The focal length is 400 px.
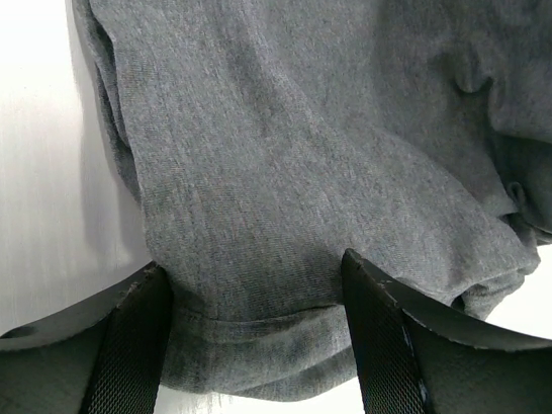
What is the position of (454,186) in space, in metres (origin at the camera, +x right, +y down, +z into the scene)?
(0.085, -0.010, 0.191)

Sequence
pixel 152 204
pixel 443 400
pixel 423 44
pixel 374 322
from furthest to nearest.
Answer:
pixel 423 44 → pixel 152 204 → pixel 374 322 → pixel 443 400

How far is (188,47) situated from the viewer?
0.516 feet

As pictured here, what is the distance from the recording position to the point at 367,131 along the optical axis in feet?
0.621

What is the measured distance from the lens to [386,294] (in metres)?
0.100

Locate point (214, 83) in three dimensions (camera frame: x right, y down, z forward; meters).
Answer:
(-0.025, -0.049, 0.157)

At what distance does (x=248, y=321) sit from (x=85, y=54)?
119 mm

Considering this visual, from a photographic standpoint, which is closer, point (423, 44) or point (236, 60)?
point (236, 60)

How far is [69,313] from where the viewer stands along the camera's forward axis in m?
0.087

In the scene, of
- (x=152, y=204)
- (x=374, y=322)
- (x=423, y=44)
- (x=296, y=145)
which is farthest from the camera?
(x=423, y=44)

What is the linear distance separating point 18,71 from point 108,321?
0.349ft

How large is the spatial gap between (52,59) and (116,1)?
0.035 metres

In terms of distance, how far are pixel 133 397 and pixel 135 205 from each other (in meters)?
0.073

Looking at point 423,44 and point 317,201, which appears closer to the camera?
point 317,201

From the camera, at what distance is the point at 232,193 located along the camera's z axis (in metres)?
0.142

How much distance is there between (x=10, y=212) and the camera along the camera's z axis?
12.7cm

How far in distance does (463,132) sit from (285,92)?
0.108 metres

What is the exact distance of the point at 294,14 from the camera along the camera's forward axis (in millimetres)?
187

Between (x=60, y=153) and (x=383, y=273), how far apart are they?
0.119 metres

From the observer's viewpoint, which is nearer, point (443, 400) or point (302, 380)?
point (443, 400)

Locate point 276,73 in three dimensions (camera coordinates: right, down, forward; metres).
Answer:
(0.000, -0.056, 0.165)

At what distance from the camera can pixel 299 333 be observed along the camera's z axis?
146mm

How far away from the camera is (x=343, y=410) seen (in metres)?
0.179
